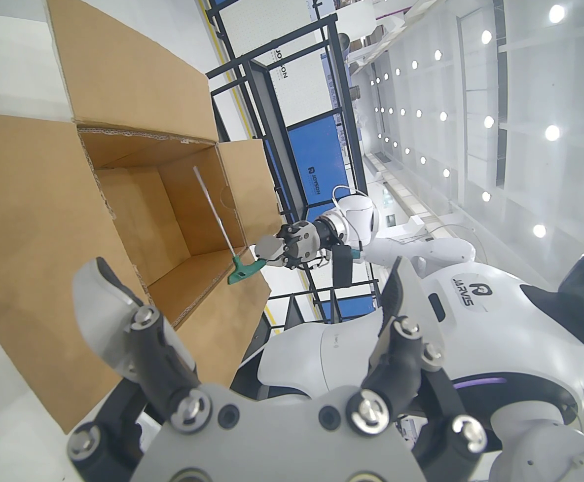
Please tell me whether the spot at pixel (145, 109) or the spot at pixel (233, 30) is farther from the camera.
The spot at pixel (233, 30)
Which is closer to the camera if you compare the spot at pixel (223, 183) and the spot at pixel (117, 316)?
The spot at pixel (117, 316)
Okay, the spot at pixel (287, 102) versus the spot at pixel (460, 125): which one's closer to the camera?
The spot at pixel (287, 102)
quick q: the spot at pixel (269, 78) under 300 centimeters from the cam? True or false?
True
